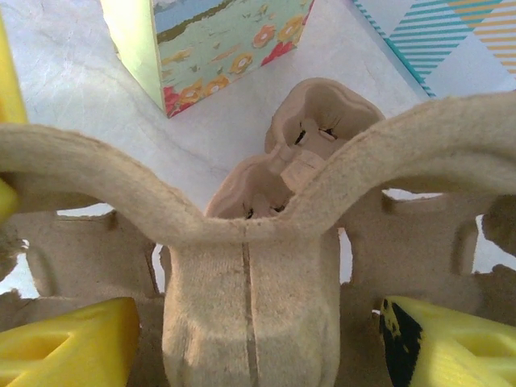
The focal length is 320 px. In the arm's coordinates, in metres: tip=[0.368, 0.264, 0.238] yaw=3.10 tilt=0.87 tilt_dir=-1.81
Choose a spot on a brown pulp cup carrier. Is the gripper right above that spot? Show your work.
Brown pulp cup carrier: pixel (255, 310)
Spot straight below the gripper: (259, 314)
Offset right in the image: about -0.009 m
Offset up in the image: about 0.000 m
Image right, in the arm's axes = (cos(yaw), sin(yaw)) = (cos(3.10), sin(3.10)) = (-0.999, 0.042)
Image up, in the arm's axes = (-sin(yaw), cos(yaw)) = (-0.042, -0.999)
Move = offset right * image right + offset up * image up = -0.009 * (-0.999, 0.042) + 0.000 * (-0.042, -0.999) = (0.009, 0.000) m
New position = tip + move = (0.368, 0.264) + (0.009, 0.000) = (0.377, 0.264) m
Distance to move = sqrt(0.009^2 + 0.000^2) = 0.009 m
Lined up (within 0.02 m)? 0.009 < 0.02, so yes
